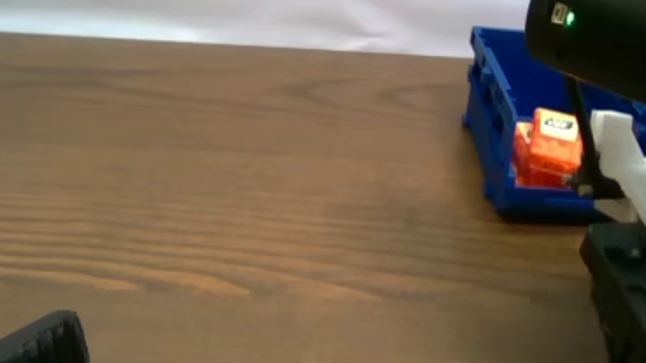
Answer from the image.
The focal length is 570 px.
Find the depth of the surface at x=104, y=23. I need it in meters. Its depth is about 0.617 m.
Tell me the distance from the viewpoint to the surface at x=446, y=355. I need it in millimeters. Roughly 304 mm from the viewpoint.
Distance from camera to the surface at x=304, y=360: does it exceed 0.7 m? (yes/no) No
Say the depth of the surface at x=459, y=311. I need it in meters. Roughly 0.328 m from the viewpoint.
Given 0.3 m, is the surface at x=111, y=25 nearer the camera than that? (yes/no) No
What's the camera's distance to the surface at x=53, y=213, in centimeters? About 38.5 cm from the camera.
